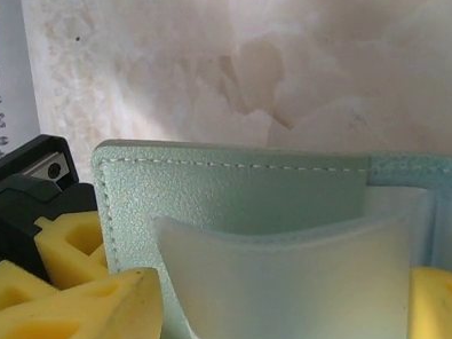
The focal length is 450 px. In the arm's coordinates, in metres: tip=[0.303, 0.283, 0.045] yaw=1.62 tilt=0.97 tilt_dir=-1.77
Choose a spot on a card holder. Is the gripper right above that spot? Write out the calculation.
Card holder: at (235, 171)
Where the gripper would land: (283, 289)
Offset right in the image ≈ -0.006 m
Offset up in the image ≈ 0.026 m
Image right, in the arm's axes = (cos(yaw), sin(yaw)) = (cos(1.62), sin(1.62)) = (-0.049, 0.999)
Image up, in the arm's axes = (-sin(yaw), cos(yaw)) = (-0.999, -0.049)
Move = offset right · image right + offset up · image up = -0.006 · (-0.049, 0.999) + 0.026 · (-0.999, -0.049) = (-0.026, -0.007) m
Goal = tip + move = (0.303, 0.283) + (-0.026, -0.007) = (0.277, 0.276) m
Distance to move = √((-0.026)² + (-0.007)²) = 0.027 m
Lined up (within 0.02 m)? 0.027 ≥ 0.02, so no
